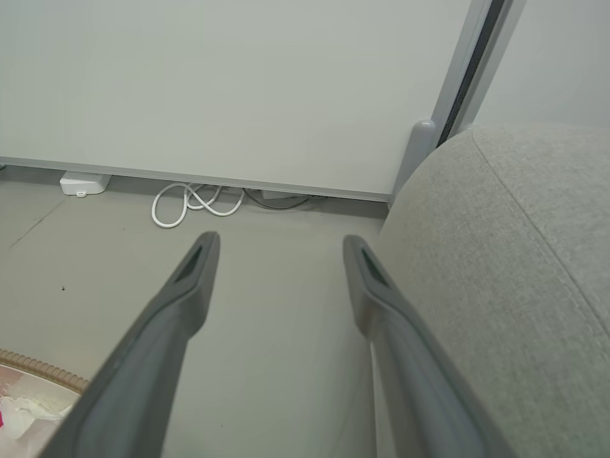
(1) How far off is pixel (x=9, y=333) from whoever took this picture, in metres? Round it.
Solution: Pixel (x=9, y=333) sits about 0.42 metres away.
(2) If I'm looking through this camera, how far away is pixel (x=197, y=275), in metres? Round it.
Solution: That's 0.08 metres.
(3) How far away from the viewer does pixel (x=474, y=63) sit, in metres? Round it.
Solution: Around 0.50 metres.
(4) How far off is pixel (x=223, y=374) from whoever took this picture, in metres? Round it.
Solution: 0.43 metres.
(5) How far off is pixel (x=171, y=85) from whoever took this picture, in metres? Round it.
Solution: It's about 0.53 metres away.
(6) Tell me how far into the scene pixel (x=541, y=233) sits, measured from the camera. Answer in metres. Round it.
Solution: I'd estimate 0.18 metres.
